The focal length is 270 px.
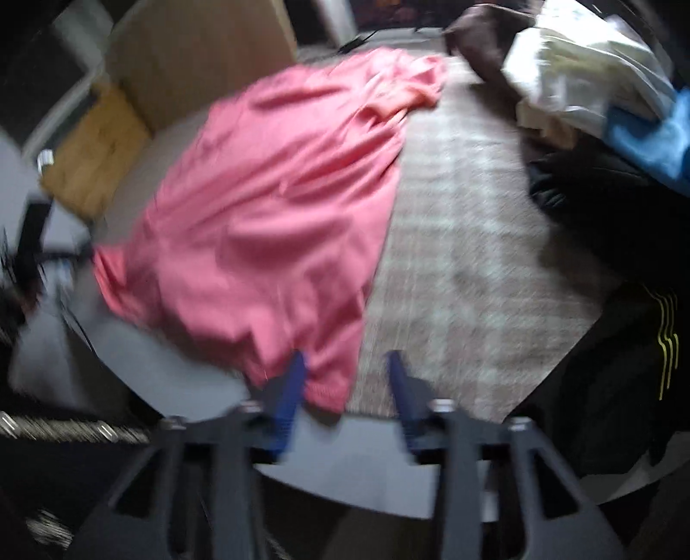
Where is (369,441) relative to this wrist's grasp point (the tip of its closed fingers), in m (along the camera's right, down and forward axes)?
(0.013, 0.052, 0.006)

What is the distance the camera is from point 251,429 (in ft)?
0.228

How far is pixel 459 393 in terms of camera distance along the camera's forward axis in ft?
0.446

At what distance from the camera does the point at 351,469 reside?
0.129 meters

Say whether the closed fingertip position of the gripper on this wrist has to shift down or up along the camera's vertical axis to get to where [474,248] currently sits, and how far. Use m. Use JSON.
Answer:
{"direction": "up", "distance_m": 0.064}

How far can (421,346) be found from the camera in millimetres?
153

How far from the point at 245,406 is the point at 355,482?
0.323ft

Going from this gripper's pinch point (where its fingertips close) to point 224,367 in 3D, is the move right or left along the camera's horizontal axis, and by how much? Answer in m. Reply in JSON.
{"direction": "left", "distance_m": 0.092}

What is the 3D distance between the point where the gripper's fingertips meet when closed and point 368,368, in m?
0.033

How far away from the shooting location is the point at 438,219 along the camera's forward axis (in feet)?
0.602

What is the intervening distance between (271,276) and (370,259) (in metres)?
0.076

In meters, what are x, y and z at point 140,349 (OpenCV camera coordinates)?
(-0.213, 0.063, 0.212)

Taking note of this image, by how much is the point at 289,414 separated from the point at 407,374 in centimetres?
4.7

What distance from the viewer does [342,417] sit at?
14.6cm

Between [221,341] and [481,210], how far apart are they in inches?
8.64

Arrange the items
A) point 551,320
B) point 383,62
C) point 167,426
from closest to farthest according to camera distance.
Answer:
point 167,426, point 551,320, point 383,62

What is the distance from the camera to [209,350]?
188mm

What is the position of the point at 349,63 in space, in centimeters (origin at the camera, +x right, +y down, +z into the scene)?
(0.9, -38.6, 33.3)

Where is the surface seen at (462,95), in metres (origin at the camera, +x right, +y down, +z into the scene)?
(0.144, -0.234, 0.236)

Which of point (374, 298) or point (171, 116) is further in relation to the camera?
point (171, 116)

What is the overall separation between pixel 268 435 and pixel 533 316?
0.161m

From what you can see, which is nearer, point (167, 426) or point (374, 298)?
point (167, 426)

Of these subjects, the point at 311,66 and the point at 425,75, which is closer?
the point at 425,75

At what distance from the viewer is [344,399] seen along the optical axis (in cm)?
15.1

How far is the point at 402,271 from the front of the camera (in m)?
0.176

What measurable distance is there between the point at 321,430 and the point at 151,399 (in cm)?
17.3

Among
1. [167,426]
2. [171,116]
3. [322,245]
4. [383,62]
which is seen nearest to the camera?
[167,426]
